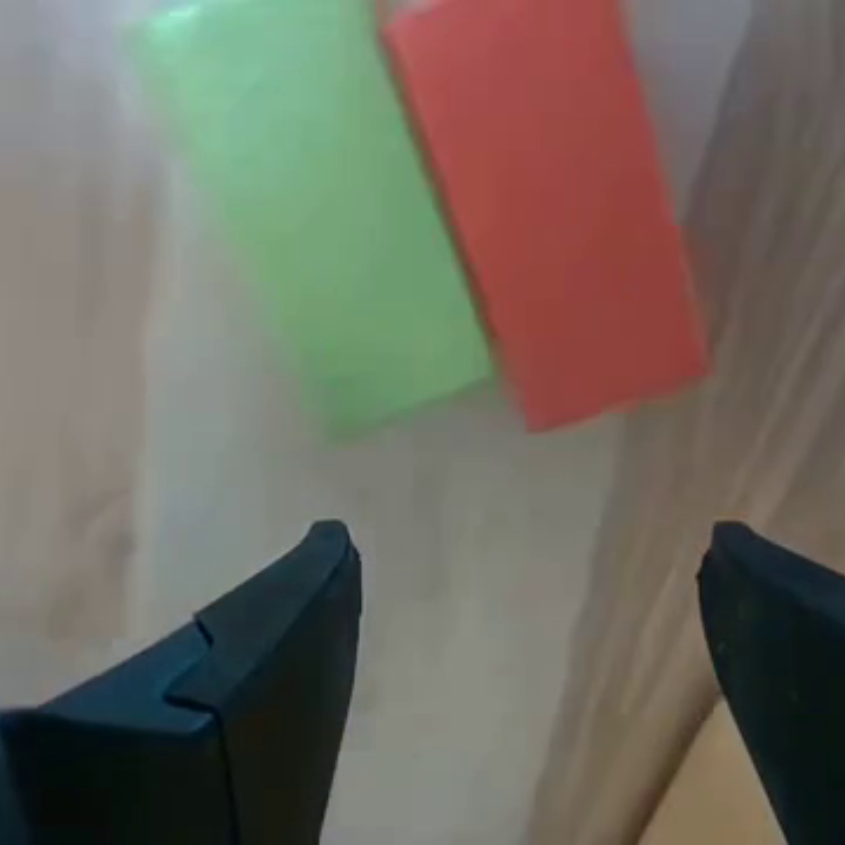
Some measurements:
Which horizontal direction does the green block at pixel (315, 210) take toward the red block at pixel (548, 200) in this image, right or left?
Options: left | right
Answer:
right
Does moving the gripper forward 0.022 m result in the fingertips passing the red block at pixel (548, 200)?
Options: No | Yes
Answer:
Yes
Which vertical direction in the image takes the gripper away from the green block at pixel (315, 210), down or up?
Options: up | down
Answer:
down
